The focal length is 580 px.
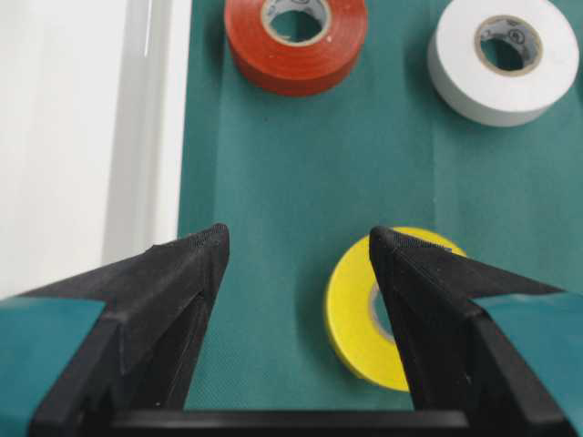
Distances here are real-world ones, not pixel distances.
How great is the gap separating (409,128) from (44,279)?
0.649ft

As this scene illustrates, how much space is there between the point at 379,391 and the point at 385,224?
0.08 metres

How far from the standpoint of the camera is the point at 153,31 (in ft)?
1.00

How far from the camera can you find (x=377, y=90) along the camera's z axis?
0.31 meters

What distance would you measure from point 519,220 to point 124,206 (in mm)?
199

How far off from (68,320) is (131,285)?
17 millimetres

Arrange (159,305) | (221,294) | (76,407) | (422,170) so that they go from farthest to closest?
(422,170), (221,294), (159,305), (76,407)

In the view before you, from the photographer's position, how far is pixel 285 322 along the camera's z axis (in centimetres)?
27.5

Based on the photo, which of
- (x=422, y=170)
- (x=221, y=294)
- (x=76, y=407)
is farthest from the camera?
(x=422, y=170)

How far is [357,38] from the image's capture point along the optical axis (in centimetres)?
29.8

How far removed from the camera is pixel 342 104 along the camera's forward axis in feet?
1.01

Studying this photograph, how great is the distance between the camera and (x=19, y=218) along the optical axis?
0.28 m

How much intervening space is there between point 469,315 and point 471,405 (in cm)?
1.5

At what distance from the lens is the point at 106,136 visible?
0.30 meters

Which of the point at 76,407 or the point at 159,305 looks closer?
the point at 76,407

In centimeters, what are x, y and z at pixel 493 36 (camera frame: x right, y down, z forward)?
(11.7, -9.8, 31.9)

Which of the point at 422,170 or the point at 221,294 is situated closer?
the point at 221,294

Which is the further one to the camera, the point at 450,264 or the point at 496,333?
the point at 450,264

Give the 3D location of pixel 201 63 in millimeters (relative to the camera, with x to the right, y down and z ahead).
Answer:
(-43, -81, 311)

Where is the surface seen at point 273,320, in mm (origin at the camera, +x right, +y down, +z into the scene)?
(-4, 50, 275)

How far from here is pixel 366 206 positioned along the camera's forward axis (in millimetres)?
293

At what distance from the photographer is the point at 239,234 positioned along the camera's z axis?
0.937 ft

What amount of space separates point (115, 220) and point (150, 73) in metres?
0.08
